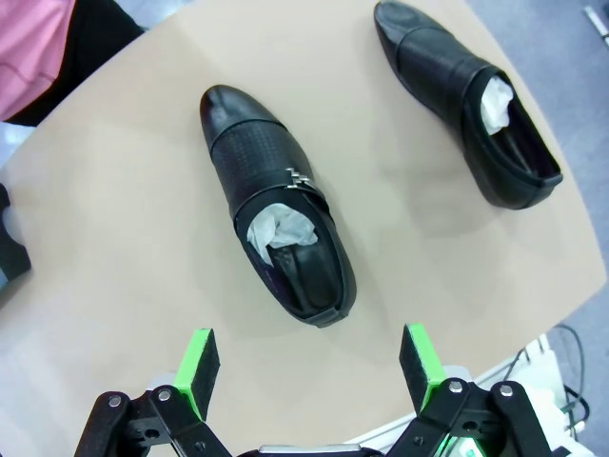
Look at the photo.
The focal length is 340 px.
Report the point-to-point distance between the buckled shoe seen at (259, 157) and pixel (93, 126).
0.277 m.
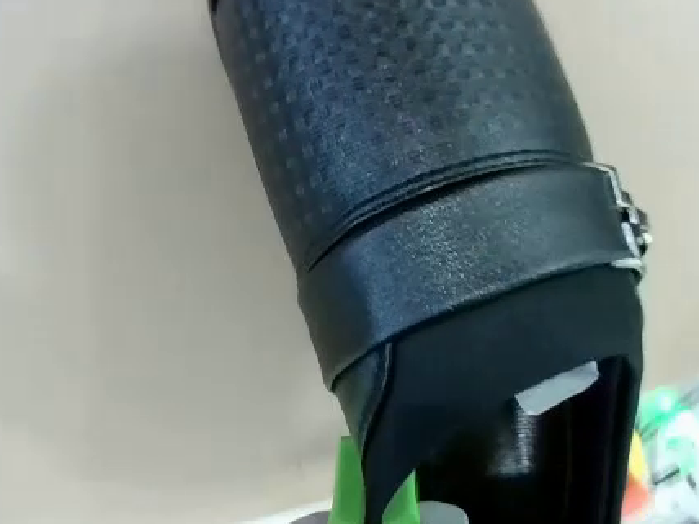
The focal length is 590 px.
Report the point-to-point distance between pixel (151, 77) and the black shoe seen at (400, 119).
0.100 m.
